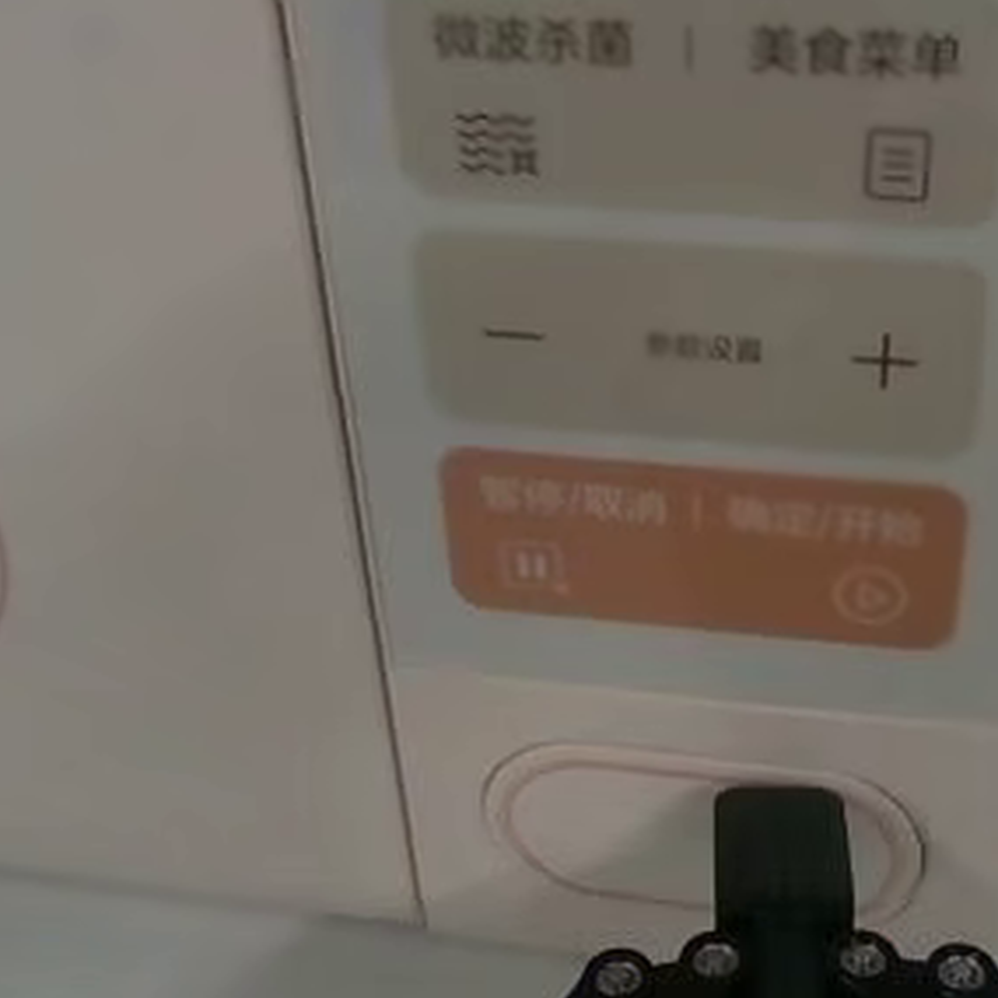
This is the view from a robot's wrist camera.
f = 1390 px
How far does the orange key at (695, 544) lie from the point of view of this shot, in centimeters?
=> 15.5 centimeters
